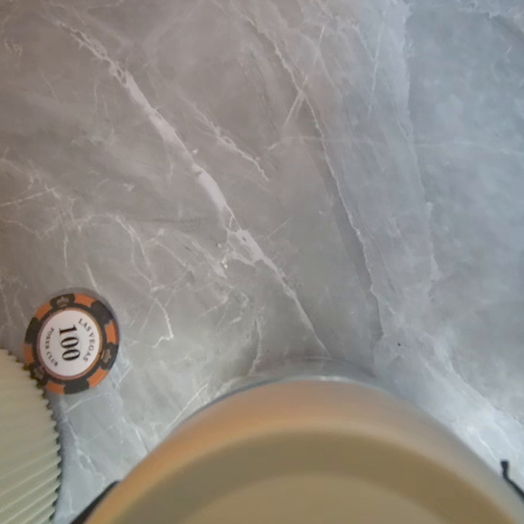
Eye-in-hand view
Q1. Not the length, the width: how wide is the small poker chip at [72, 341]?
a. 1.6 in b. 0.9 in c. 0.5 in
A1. a

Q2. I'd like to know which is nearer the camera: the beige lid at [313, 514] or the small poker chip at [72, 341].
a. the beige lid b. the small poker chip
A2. a

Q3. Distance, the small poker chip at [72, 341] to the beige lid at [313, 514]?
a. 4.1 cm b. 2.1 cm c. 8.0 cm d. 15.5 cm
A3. d

